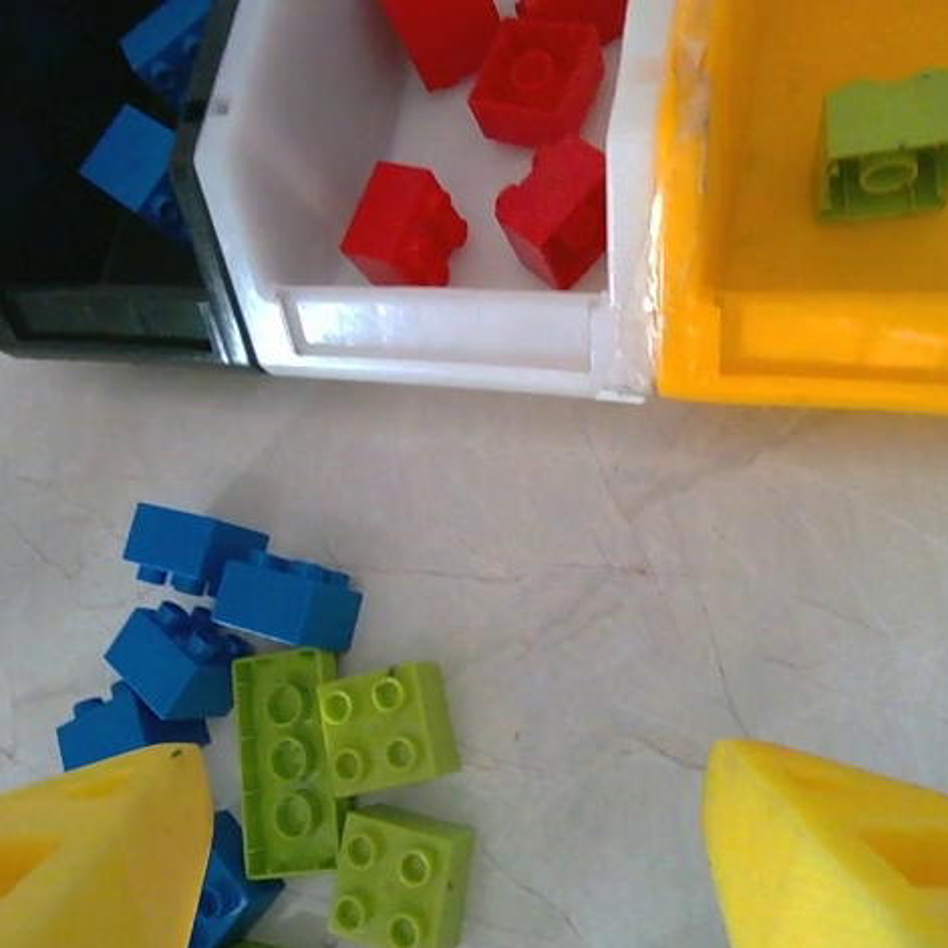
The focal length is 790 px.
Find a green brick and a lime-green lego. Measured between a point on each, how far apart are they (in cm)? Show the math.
Green brick: at (385, 719), depth ~ 21.9 cm
Lime-green lego: at (403, 860), depth ~ 20.4 cm
Difference in the image plane ~ 3.3 cm
Depth difference = 21.9 - 20.4 = 1.5 cm
Straight-line distance = sqrt(difference in the image plane**2 + depth difference**2) = sqrt(3.3**2 + 1.5**2) = 3.6 cm
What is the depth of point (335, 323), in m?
0.23
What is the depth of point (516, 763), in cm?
22.2
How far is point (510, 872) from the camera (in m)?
0.21
